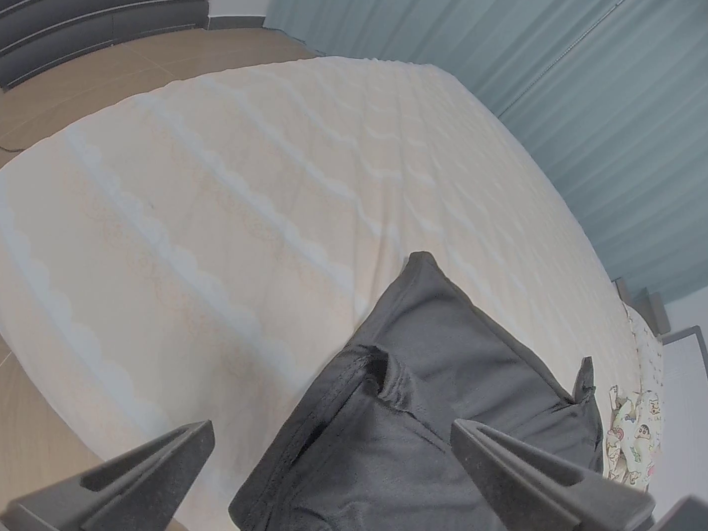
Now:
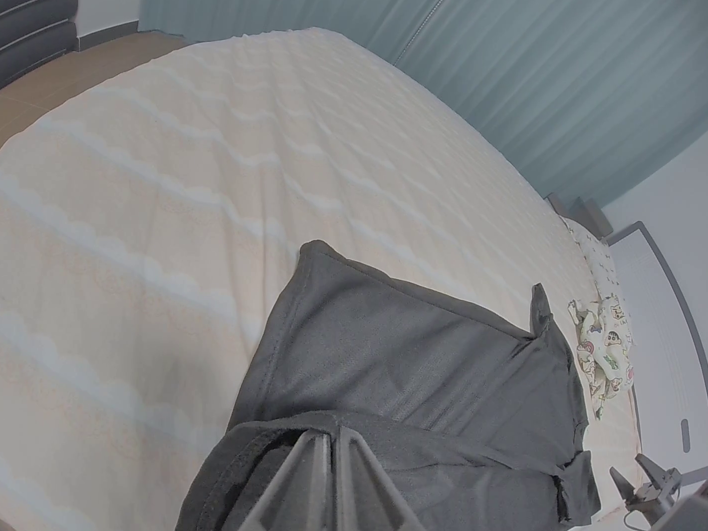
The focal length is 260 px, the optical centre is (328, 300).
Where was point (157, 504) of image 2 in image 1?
[241, 424]
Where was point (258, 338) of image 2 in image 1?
[364, 314]
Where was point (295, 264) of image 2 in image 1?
[403, 266]
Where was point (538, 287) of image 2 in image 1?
[588, 359]
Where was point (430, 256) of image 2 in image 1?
[504, 298]
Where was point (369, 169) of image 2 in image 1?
[468, 208]
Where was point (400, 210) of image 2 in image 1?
[487, 251]
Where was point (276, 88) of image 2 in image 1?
[401, 115]
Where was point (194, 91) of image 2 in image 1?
[336, 99]
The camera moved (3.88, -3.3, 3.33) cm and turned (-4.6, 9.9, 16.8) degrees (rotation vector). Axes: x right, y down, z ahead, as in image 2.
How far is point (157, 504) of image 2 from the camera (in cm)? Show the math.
Same point in image 1: (241, 424)
Lens distortion: too large to triangulate
Estimated depth ~ 9.8 cm
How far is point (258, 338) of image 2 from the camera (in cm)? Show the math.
Same point in image 1: (364, 314)
Lens distortion: small
With the camera's turn undone = (364, 314) rotated by (4.6, -9.9, -16.8) degrees = (319, 289)
Shift in x = 319 - 258 = 61 px
Pixels from centre = 319 - 328 = -9 px
Depth = (focal length * move right - pixels from centre * move ahead) / shift = (260 * 3.88 - (-9) * 3.33) / 61 = (1008.8 - (-29.97)) / 61 = 1038.77 / 61 = 17.0 cm
